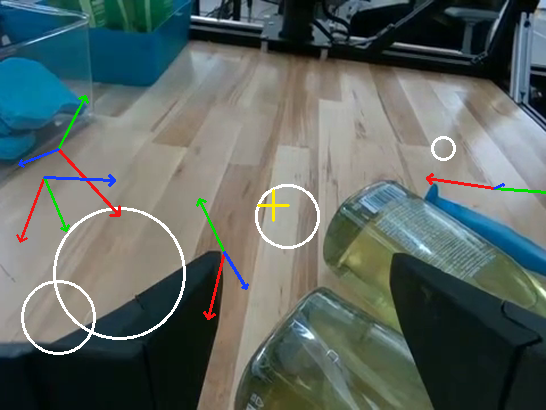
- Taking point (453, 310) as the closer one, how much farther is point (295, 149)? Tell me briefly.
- It's 32.5 centimetres deeper.
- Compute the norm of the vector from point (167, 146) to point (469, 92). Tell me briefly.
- The distance is about 51.5 centimetres.
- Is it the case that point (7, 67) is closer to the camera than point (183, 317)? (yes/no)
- no
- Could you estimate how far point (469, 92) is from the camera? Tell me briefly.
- 61.4 centimetres, roughly.
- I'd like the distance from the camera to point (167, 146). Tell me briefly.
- I'd say 38.1 centimetres.
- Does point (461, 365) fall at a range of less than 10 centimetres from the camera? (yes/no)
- yes
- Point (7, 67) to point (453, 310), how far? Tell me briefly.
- Approximately 37.1 centimetres.
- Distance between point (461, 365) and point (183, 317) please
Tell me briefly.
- Best guess: 5.6 centimetres.
